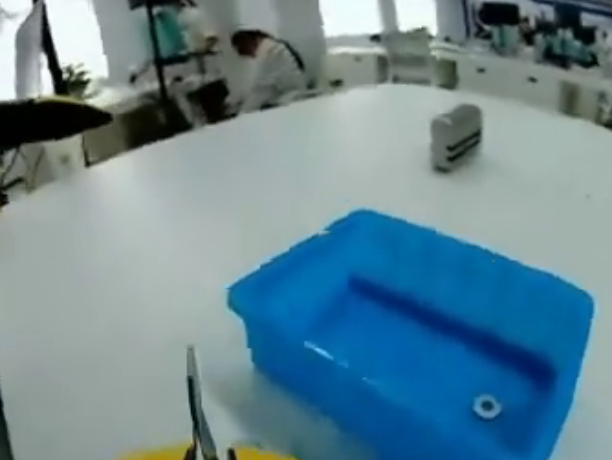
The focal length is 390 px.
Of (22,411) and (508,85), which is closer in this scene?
(22,411)

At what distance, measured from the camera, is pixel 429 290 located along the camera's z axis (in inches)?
9.31

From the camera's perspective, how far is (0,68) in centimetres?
274.4

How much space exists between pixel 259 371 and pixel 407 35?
3.009 m

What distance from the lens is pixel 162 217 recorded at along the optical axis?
40.5cm

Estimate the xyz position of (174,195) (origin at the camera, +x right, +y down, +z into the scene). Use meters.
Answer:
(-0.160, -0.044, 0.456)

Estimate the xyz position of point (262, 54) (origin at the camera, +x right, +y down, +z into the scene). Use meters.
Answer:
(-0.197, -1.001, 2.036)

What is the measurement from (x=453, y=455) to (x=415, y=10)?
22.568ft

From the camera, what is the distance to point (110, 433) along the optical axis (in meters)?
0.167

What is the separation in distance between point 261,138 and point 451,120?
0.334m

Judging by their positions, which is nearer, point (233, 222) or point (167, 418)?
point (167, 418)

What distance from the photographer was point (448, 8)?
220.63 inches

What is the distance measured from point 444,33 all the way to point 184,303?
6.924 m

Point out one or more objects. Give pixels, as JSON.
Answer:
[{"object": "tweezers", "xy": [196, 424]}]

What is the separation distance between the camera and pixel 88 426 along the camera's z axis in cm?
17.0

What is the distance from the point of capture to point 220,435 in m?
0.171

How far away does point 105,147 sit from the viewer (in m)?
2.806

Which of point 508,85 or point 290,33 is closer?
point 508,85
